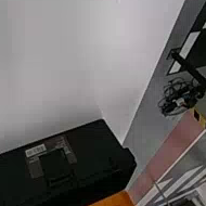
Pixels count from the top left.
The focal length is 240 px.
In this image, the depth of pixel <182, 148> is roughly 4061 millimetres.
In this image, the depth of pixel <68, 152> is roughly 552 millimetres.
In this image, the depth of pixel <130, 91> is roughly 602 millimetres.
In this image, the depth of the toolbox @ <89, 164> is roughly 536 millimetres.
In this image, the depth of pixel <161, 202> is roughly 6784 millimetres.
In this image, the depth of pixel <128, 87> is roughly 583 millimetres.
